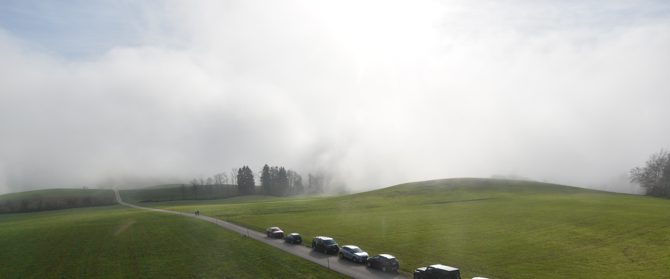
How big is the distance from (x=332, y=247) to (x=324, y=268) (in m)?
5.65

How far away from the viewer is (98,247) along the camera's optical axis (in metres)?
40.6

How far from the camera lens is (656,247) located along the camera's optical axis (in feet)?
114

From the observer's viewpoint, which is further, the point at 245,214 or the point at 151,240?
the point at 245,214

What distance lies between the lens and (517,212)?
6328 cm

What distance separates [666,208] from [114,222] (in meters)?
116

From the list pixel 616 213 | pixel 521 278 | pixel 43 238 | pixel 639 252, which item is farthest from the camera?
pixel 616 213

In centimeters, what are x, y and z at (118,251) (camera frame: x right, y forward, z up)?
(-2778, 3831, -1443)

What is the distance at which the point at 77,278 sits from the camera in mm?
29219

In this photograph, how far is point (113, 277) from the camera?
29109mm

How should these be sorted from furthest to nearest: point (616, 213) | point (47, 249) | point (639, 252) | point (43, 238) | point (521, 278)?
1. point (616, 213)
2. point (43, 238)
3. point (47, 249)
4. point (639, 252)
5. point (521, 278)

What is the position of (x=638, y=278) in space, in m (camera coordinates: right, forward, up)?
(26.23, 25.78, -12.01)

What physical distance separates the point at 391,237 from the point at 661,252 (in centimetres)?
2977

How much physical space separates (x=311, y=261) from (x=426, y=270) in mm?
12735

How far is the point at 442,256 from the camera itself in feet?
110

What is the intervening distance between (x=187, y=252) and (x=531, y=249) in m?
42.1

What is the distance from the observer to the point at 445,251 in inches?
1394

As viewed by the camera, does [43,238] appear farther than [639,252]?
Yes

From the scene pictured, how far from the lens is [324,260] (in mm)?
32969

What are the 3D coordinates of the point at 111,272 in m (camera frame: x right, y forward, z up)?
(-22.94, 30.66, -13.66)

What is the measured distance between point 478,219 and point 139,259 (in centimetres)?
5455

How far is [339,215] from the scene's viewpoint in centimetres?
7031
